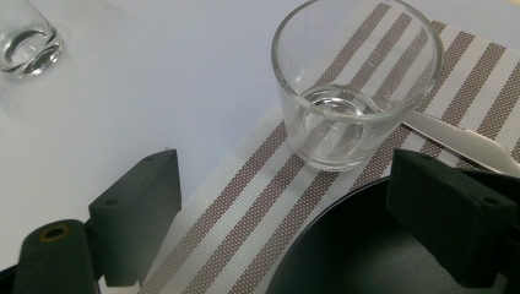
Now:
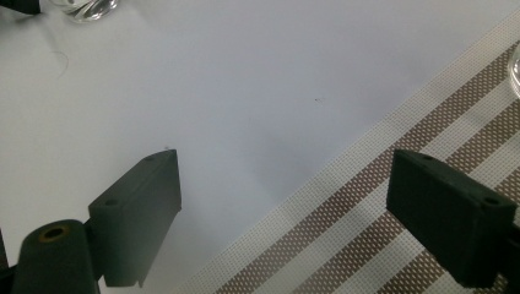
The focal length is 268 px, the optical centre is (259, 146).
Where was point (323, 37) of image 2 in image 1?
[162, 115]
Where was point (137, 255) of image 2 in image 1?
on the gripper
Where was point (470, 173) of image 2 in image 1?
[265, 215]
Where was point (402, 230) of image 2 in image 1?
[220, 272]
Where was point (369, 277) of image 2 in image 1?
out of view
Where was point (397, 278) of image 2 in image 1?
out of view
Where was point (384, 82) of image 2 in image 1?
[207, 150]
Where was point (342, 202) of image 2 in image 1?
[178, 258]
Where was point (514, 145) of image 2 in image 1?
[293, 188]
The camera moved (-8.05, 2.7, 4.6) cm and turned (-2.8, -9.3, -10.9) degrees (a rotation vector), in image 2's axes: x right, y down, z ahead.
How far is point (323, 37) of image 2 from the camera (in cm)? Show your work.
Match in image 1: (162, 115)
Lens distortion: small
With the camera's turn undone = (162, 115) rotated by (2.8, 9.3, 10.9) degrees = (216, 90)
Disparity in x = 216 - 323 = -107 px
Pixels from centre = 216 - 259 = -43 px
Depth = (focal length * move right - pixels from centre * move ahead) / disparity = (268 * (-8.05) - (-43) * 4.6) / (-107) = (-2157.4 - (-197.8)) / (-107) = -1959.6 / (-107) = 18.3 cm
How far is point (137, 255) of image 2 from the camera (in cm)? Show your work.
Match in image 1: it moves with the camera, so can't triangulate
Depth ≈ 7.0 cm
